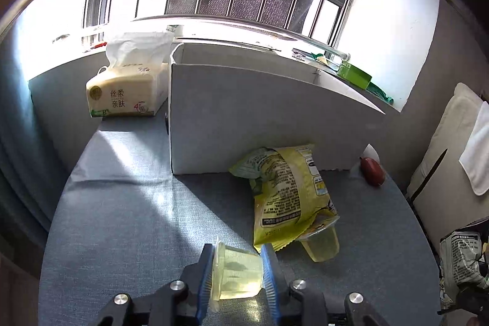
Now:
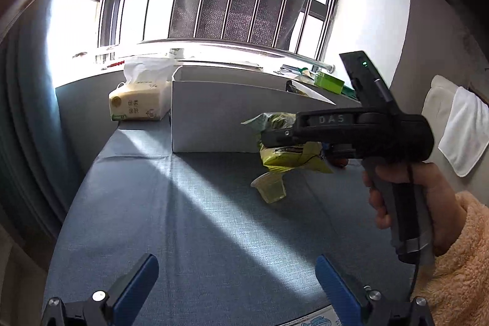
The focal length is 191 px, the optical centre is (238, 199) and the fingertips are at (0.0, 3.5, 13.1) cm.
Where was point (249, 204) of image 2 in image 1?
[292, 263]
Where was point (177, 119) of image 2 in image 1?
[177, 122]
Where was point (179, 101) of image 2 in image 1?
[180, 95]
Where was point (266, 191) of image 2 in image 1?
[313, 246]
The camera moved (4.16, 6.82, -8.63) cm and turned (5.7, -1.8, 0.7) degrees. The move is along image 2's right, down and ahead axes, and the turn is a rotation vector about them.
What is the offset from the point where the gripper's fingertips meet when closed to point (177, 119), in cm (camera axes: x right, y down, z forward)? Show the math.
In image 1: (177, 122)
Lens distortion: too large to triangulate
Depth ≈ 25.2 cm
Right of the camera ≈ -8.9 cm
Down from the camera ≈ -11.7 cm
Offset = (right, down, depth) - fingertips = (-8.9, -11.7, 25.2) - (0.0, 3.5, 13.1) = (-8.9, -15.2, 12.1) cm
Between the fingers? no
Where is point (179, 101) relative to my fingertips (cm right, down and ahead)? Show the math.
In image 1: (180, 95)
Lens distortion: too large to triangulate
Depth ≈ 23.3 cm
Right of the camera ≈ -8.2 cm
Down from the camera ≈ -13.7 cm
Offset = (right, down, depth) - fingertips = (-8.2, -13.7, 23.3) - (0.0, 3.5, 13.1) = (-8.2, -17.2, 10.2) cm
Between the fingers? no
